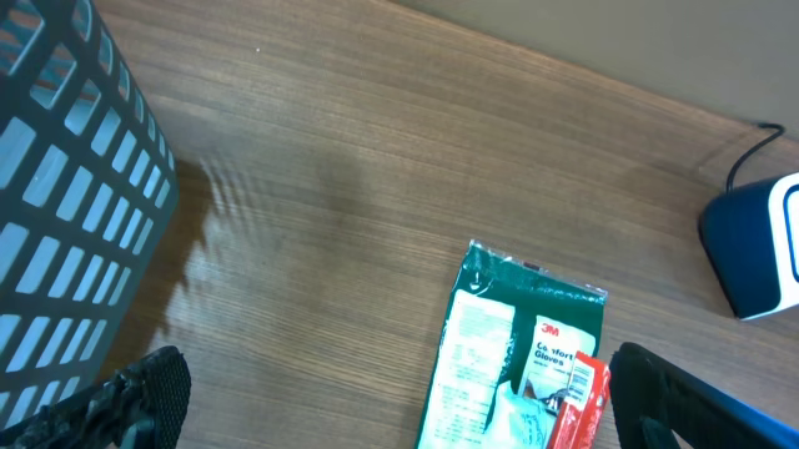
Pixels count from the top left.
(1) If pixel rows were numbered from the bottom of the photo upward, which of the green packet at 522,318 or the red packet at 581,409 would sit on a lower-numbered row?
Solution: the red packet
(2) Poking the red packet at 581,409 so it moves away from the image's vertical centre line: left or right side?
Solution: left
